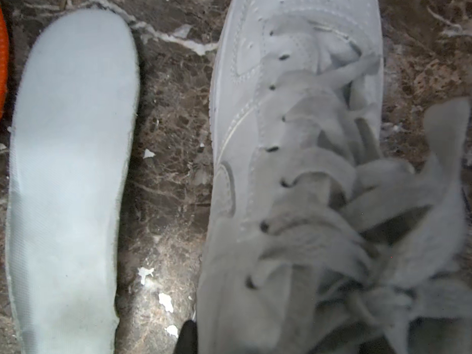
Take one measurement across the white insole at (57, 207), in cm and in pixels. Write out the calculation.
Actual span: about 7.4 cm
Edge pixels: (8, 203), (119, 213)
Span in pixels = sqrt((119 - 8)^2 + (213 - 203)^2) = 111 px
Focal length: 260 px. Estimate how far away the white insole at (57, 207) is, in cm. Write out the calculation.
Depth = focal length * actual span / span in pixels = 260 * 7.4 / 111 = 17.3 cm
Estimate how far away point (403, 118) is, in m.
0.177
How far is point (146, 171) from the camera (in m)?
0.185
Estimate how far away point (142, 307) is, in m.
0.187
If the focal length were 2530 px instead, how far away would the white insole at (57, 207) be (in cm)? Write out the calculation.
Depth = focal length * actual span / span in pixels = 2530 * 7.4 / 111 = 168.7 cm
